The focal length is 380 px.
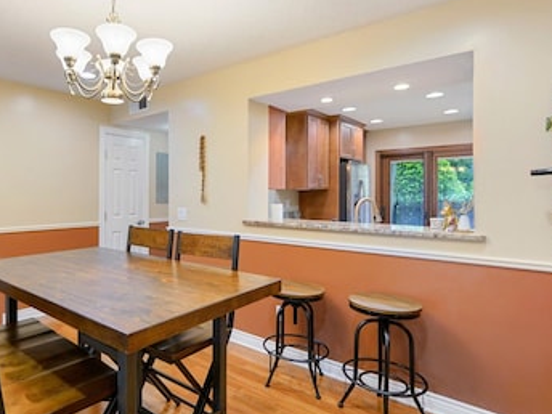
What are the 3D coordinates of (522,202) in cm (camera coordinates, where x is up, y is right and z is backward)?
(3, 123, -236)

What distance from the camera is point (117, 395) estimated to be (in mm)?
1315

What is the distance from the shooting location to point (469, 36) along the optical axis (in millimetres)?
2423

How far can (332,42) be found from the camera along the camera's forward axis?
2.81 meters

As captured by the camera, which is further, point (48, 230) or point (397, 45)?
point (48, 230)

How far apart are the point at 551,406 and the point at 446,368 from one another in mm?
442

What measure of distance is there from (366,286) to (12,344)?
7.05ft

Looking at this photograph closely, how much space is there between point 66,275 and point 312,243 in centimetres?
180

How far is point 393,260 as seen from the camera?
2.69 m

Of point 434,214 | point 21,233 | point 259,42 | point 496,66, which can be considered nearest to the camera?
point 496,66

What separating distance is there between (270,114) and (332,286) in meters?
1.63

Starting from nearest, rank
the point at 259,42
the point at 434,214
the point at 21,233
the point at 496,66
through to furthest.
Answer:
the point at 496,66 < the point at 259,42 < the point at 21,233 < the point at 434,214

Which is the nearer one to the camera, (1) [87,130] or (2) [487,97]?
(2) [487,97]

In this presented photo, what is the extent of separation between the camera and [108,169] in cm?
426

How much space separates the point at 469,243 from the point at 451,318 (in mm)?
448

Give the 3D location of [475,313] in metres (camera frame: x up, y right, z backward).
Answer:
(-0.58, 1.05, -2.47)

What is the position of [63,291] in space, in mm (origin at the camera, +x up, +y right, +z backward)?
(-353, -884, -1452)

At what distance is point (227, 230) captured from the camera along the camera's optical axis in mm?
3396

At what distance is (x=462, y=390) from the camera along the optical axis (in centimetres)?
251

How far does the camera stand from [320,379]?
2856 millimetres

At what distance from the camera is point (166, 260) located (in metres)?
2.17

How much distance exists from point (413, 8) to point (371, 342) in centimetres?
212

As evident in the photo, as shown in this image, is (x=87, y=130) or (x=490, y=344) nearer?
(x=490, y=344)
